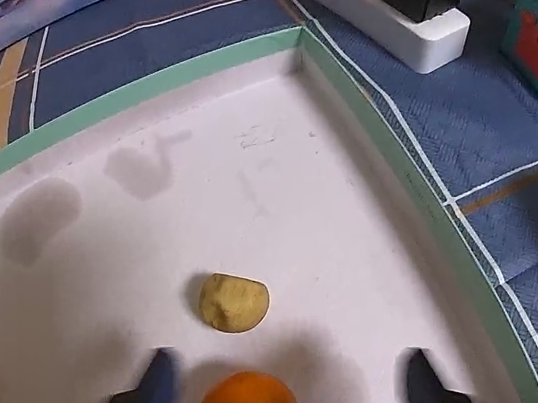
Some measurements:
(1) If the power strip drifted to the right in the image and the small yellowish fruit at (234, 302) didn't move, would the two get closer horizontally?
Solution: No.
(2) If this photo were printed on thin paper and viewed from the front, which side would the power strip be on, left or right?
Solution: Right.
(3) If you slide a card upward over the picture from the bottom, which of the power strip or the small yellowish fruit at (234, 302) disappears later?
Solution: The power strip.
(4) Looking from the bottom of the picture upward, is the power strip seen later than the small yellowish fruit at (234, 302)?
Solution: Yes.
